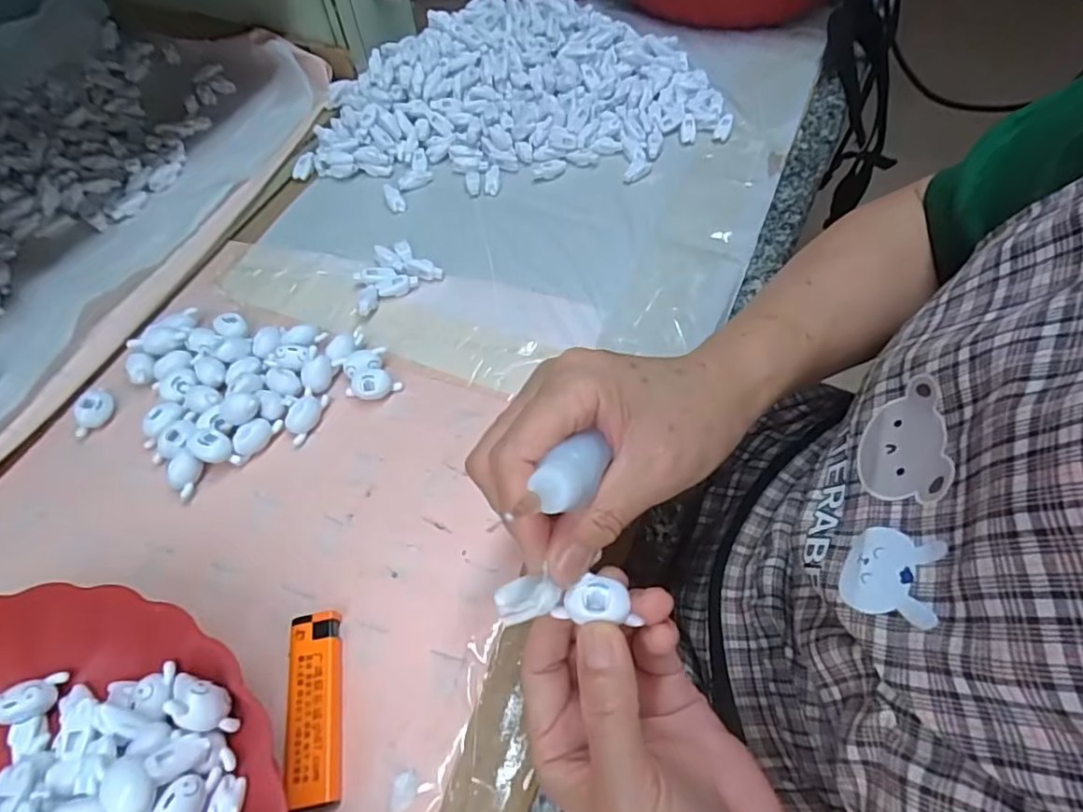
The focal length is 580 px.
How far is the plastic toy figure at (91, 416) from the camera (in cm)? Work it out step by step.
Opposite edges: (91, 387), (90, 433)
Real size ≈ 2.8 cm
Apparent size = √((91 - 90)² + (433 - 387)²) = 46 px
Distance from the camera = focal length · real size / apparent size = 580 · 2.8 / 46 = 35.3 cm
